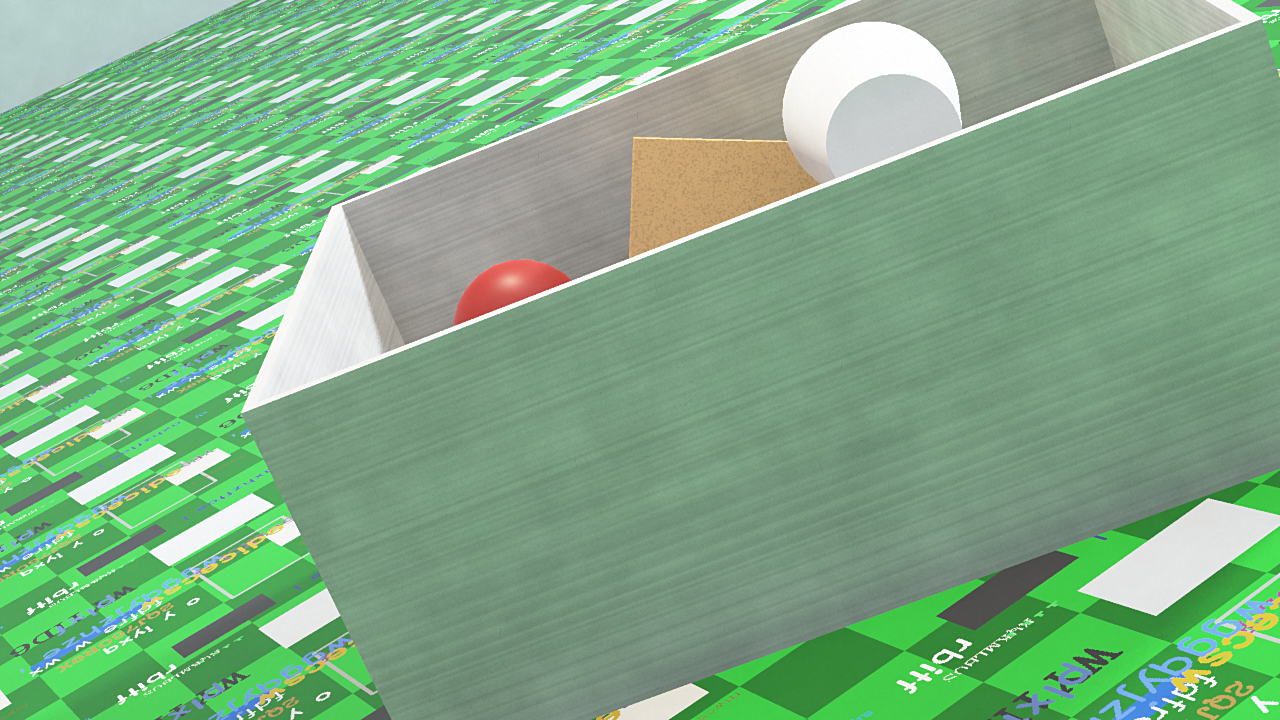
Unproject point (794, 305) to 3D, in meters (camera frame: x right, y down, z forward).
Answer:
(0.057, -0.020, 0.779)

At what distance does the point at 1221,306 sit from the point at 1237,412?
44 mm

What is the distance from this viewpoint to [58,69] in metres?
3.894

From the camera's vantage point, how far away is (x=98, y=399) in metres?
1.614

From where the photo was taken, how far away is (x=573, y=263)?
42.43 inches

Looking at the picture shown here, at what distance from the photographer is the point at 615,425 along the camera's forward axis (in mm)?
793

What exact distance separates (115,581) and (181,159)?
1407mm

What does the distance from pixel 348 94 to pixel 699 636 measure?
5.825ft

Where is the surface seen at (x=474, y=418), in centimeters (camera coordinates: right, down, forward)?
(-6.2, 2.2, 79.0)

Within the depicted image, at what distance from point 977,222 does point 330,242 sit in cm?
36.4

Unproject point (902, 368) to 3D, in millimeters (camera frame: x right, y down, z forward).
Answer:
(99, 3, 788)

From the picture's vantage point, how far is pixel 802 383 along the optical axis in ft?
2.588

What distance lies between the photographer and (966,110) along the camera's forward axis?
1056 millimetres

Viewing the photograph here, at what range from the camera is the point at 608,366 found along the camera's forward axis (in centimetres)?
78.5

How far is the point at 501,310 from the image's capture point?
0.779 m

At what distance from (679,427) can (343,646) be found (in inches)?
10.93

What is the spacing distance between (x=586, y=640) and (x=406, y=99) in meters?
1.566

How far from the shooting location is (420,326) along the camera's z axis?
1.087 m
